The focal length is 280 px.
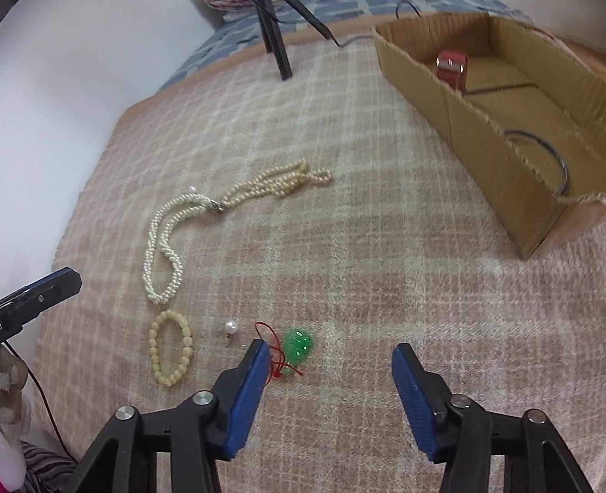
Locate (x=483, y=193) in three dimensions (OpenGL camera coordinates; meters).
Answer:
(0.122, 0.039, -0.158)

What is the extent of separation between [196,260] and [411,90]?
23.4 cm

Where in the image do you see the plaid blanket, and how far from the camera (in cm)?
(369,253), 17.1 cm

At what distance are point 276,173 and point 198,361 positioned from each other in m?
0.166

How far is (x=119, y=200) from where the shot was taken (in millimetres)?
346

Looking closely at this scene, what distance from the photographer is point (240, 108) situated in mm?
322

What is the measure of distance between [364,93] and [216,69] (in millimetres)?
371

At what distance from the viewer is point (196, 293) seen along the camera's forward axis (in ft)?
0.686

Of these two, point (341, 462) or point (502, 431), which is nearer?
point (502, 431)

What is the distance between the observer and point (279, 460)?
5.19 inches

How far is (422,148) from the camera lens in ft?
0.630

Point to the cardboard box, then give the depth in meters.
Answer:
(486, 129), 0.115 meters

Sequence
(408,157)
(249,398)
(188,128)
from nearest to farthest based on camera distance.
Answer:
1. (249,398)
2. (408,157)
3. (188,128)

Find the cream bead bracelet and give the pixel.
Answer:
(171,347)

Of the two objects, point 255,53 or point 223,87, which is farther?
point 255,53

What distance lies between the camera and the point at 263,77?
35.1 centimetres

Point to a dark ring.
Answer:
(549, 159)

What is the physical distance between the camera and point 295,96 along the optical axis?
0.948 ft

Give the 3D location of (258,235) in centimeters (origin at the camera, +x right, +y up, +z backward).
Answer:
(-3.4, 0.8, -20.9)

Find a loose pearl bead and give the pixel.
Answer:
(231, 328)

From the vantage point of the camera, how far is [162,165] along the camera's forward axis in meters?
0.331

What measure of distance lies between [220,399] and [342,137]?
220mm
